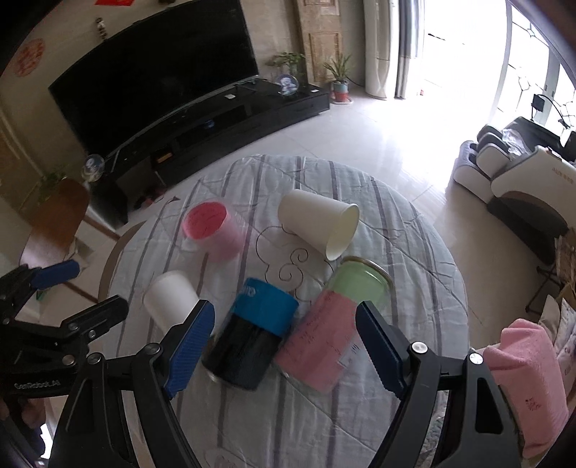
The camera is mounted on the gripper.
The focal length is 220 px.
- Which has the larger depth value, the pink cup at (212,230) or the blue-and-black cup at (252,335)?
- The pink cup is more distant.
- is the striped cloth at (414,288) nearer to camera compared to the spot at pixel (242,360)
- no
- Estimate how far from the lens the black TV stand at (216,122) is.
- 142.2 centimetres or so.
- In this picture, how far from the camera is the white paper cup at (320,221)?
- Approximately 23.8 centimetres.
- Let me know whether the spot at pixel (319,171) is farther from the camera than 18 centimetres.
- yes
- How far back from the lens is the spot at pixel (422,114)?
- 167.6 centimetres or so.
